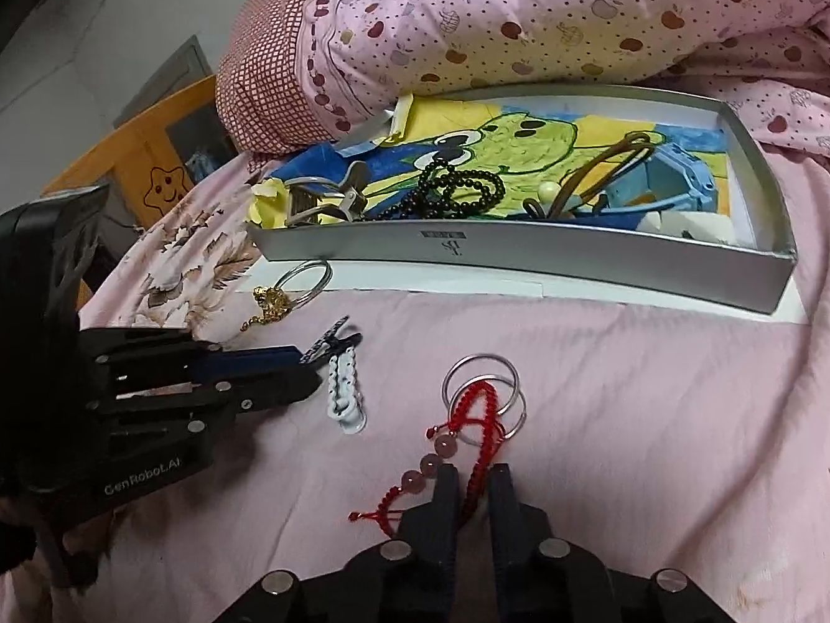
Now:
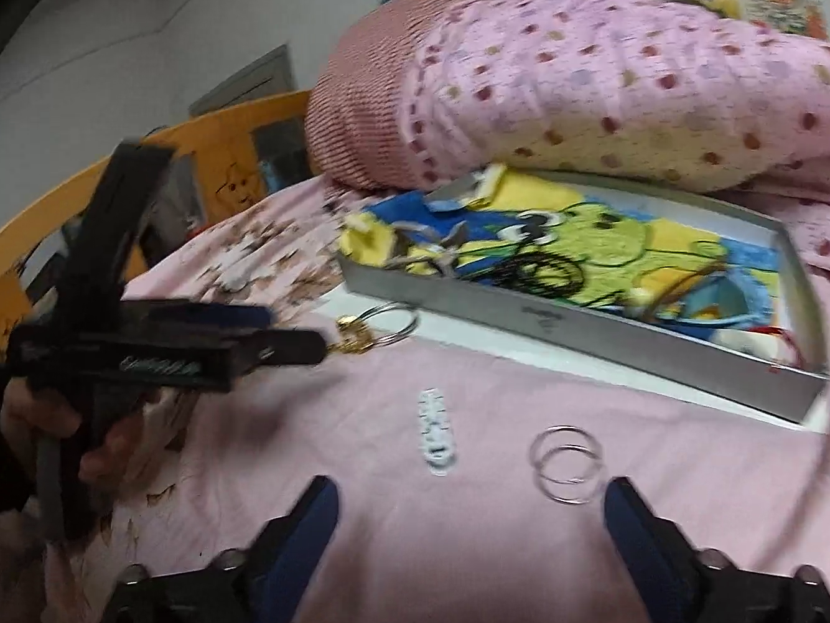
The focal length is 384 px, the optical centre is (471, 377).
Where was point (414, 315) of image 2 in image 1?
[326, 268]
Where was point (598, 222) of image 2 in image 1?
[518, 131]
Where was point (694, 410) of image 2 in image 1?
[632, 313]
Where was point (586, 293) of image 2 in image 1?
[503, 204]
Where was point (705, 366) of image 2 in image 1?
[640, 260]
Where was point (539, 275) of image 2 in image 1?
[451, 197]
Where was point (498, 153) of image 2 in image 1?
[403, 85]
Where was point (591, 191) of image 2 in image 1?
[509, 102]
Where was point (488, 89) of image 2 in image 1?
[380, 25]
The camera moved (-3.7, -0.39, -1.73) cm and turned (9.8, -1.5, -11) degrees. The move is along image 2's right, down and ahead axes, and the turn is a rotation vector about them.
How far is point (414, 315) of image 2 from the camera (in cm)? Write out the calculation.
Match in image 1: (326, 268)
Lens distortion: too large to triangulate
Depth by eye ≈ 25.7 cm
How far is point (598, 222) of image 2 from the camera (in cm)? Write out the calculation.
Match in image 1: (518, 131)
Lens distortion: too large to triangulate
Depth by eye ≈ 33.9 cm
